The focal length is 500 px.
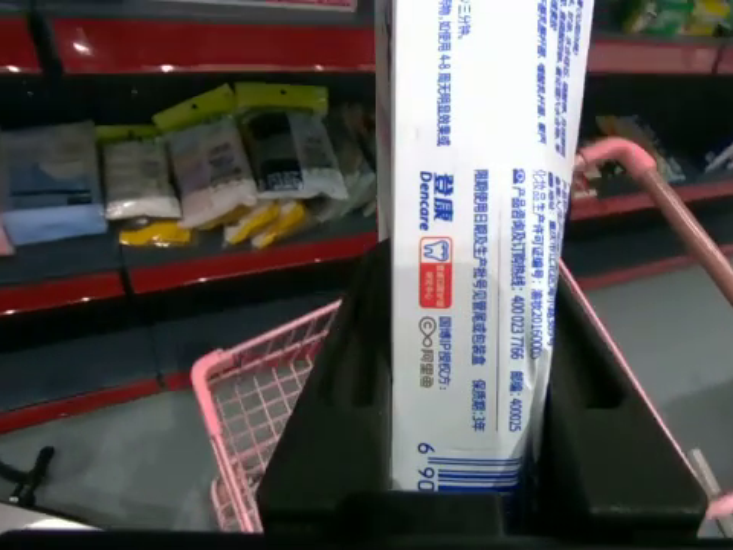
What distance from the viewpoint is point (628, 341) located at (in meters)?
1.586

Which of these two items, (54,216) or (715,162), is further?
(715,162)

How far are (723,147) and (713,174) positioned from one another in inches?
3.20

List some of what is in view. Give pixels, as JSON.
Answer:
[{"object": "box", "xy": [481, 182]}]

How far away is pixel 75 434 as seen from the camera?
1.108 m

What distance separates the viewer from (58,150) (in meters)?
0.814

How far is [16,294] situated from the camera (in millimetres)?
751

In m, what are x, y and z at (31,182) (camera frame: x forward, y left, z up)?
(0.772, 0.493, 0.136)

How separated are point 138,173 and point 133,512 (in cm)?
71.5

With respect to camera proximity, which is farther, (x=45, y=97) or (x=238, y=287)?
(x=238, y=287)

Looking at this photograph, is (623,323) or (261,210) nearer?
(261,210)

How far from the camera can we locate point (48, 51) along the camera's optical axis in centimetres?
44.3

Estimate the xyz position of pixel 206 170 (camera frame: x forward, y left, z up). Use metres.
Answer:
(0.819, 0.256, 0.167)

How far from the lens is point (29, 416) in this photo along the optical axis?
1.066 meters

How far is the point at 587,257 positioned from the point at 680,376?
55.6 cm

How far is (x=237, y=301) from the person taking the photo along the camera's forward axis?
120.4 cm

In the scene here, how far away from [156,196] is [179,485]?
0.661 meters

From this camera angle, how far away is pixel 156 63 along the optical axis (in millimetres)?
465
